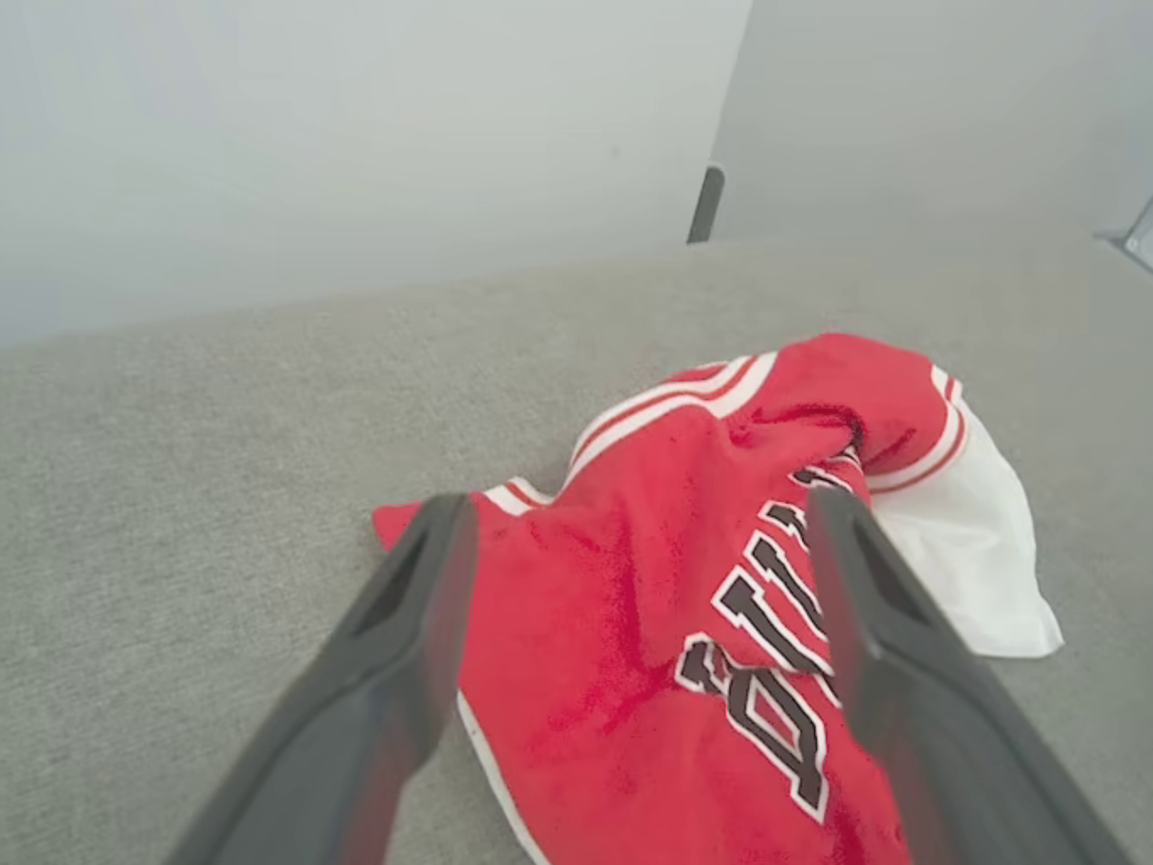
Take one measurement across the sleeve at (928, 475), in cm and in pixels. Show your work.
True size ≈ 15.2 cm
Edge pixels: (806, 341), (1054, 613)
Size in pixels = √((1054 − 806)² + (613 − 341)²) = 368 px
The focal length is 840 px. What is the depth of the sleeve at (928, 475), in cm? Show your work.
Depth = focal length × true size ÷ size in pixels = 840 × 15.2 ÷ 368 = 34.7 cm
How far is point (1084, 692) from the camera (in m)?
0.33
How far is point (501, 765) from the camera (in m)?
0.23
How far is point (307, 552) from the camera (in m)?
0.30
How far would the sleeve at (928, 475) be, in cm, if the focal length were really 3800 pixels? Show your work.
Depth = focal length × true size ÷ size in pixels = 3800 × 15.2 ÷ 368 = 157.0 cm
